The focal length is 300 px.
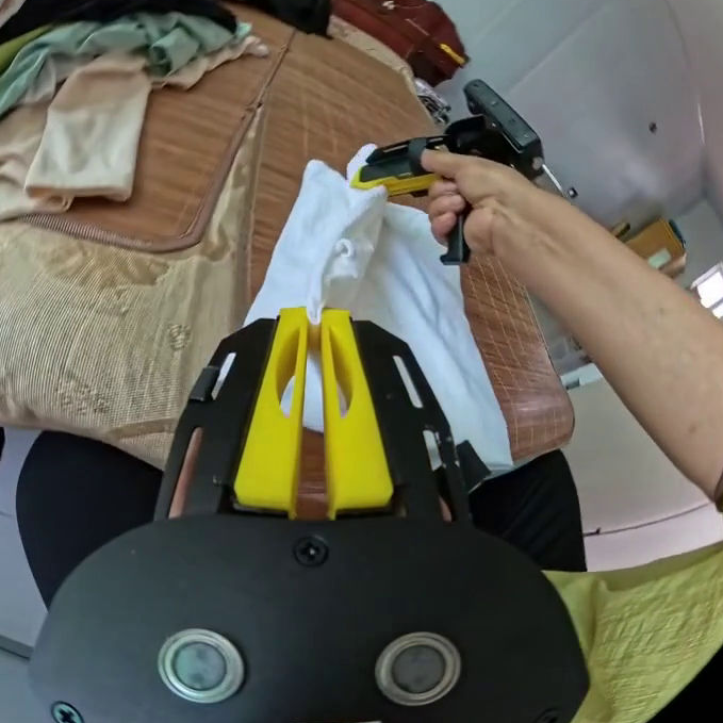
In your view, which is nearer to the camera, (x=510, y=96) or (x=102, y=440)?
(x=102, y=440)

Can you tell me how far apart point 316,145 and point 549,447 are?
74.1cm

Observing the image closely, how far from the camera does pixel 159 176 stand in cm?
24.6

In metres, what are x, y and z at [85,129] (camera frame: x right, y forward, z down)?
(-0.311, 0.178, -0.261)

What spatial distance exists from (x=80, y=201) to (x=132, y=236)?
7.7 cm

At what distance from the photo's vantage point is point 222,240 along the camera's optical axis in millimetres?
274

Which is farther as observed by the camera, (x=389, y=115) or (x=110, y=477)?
(x=389, y=115)

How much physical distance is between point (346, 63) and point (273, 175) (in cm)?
114.4

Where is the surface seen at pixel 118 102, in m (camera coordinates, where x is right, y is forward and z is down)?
(-0.317, 0.215, -0.344)

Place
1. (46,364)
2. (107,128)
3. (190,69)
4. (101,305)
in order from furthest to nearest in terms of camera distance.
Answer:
(190,69), (107,128), (101,305), (46,364)

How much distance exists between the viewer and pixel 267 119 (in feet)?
1.330

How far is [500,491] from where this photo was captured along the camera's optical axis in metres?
0.537

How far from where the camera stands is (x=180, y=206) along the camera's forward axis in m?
0.254

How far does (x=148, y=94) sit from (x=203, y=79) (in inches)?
6.39

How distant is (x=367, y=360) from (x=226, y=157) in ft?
1.294

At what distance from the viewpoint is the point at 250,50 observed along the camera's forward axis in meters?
0.460

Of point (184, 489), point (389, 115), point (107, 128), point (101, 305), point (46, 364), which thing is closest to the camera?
point (184, 489)

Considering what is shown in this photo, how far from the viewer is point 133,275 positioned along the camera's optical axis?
18.7 cm

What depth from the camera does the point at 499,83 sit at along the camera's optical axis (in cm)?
170.1

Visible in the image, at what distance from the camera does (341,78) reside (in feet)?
2.430

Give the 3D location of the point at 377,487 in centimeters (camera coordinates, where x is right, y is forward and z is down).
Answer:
(0.4, 6.9, 3.0)

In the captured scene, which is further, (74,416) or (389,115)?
(389,115)

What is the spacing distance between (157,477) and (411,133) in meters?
1.146
